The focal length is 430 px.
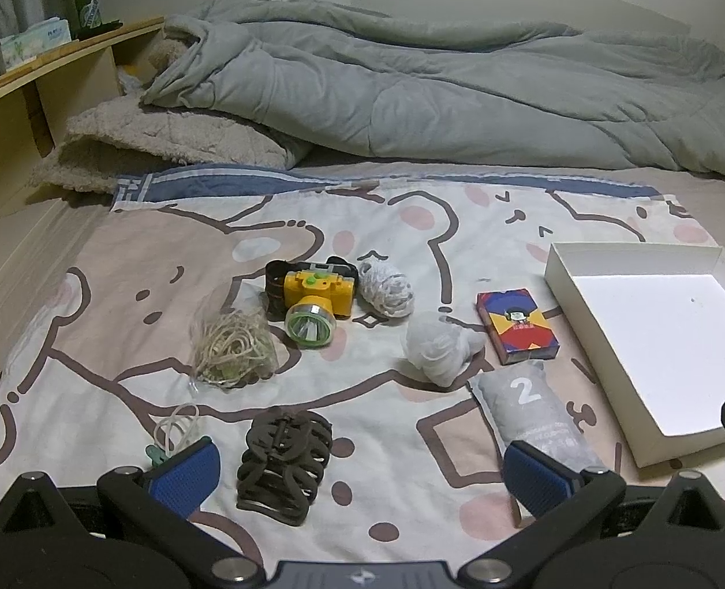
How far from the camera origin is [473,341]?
39.1 cm

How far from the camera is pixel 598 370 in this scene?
0.369 m

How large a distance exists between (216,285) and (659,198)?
2.385 ft

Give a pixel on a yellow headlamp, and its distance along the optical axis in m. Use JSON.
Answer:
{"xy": [314, 303], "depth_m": 0.422}

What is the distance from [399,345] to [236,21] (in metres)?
0.838

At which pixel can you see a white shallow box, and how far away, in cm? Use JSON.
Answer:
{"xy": [668, 343], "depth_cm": 39.9}

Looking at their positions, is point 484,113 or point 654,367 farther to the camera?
point 484,113

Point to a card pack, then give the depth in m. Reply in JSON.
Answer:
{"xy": [515, 326], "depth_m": 0.410}

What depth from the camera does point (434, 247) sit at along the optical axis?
1.760 ft

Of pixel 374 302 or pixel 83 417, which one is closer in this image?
pixel 83 417

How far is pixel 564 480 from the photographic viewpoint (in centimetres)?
9.4

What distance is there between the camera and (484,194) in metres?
0.602

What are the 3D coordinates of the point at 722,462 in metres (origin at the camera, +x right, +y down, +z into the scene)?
(0.346, 0.147, 0.279)

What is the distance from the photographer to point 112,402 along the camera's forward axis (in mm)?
345

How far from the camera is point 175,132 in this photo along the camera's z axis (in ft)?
2.097

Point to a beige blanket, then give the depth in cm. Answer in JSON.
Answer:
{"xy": [154, 153], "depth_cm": 63.3}

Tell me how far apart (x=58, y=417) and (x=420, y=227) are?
48.0 centimetres

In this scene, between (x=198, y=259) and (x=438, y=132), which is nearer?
(x=198, y=259)

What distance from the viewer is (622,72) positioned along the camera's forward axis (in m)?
0.884

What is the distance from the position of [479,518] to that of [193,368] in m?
0.288

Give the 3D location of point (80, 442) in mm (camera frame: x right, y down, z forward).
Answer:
(-253, 124, 307)

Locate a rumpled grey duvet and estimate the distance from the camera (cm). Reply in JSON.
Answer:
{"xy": [449, 95], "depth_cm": 76.9}
